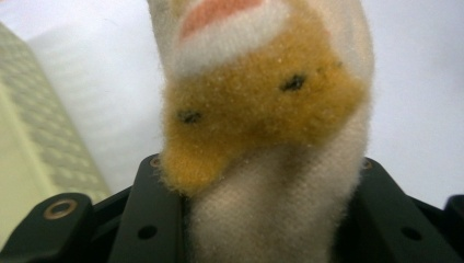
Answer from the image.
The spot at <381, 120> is 0.0 inches above the table.
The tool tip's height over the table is 3.6 inches.
